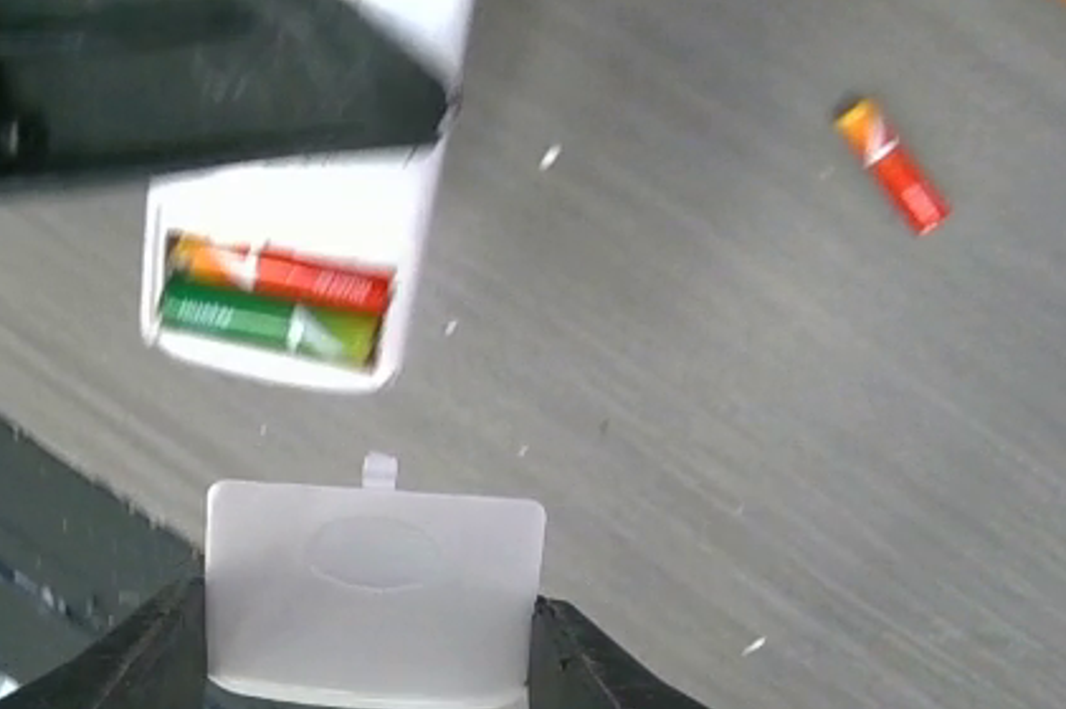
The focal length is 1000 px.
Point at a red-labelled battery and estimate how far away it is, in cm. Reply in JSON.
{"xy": [864, 127], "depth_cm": 27.9}
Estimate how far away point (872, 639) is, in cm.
34.7
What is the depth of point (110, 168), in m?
0.17
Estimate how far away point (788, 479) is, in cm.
33.1
